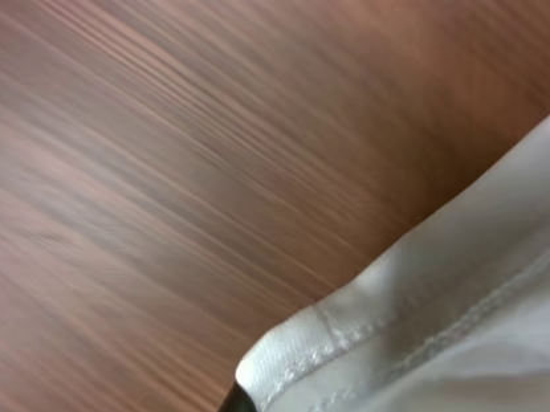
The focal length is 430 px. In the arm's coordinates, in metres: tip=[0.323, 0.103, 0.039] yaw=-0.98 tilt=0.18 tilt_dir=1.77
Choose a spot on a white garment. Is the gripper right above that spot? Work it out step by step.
White garment: at (496, 359)
Where the gripper would land: (297, 287)
Gap right in the image ~ 0.065 m
Gap up in the image ~ -0.018 m
Image right, in the arm's axes = (cos(yaw), sin(yaw)) = (cos(-0.98), sin(-0.98)) = (0.557, -0.830)
Image up, in the arm's axes = (-sin(yaw), cos(yaw)) = (0.830, 0.557)
Move = gap right * image right + gap up * image up = 0.065 * (0.557, -0.830) + (-0.018) * (0.830, 0.557) = (0.021, -0.064) m
Target = tip + move = (0.323, 0.103) + (0.021, -0.064) = (0.344, 0.039) m
Distance to move = sqrt(0.021**2 + (-0.064)**2) = 0.067 m
Lined up (within 0.02 m)? 0.067 >= 0.02, so no
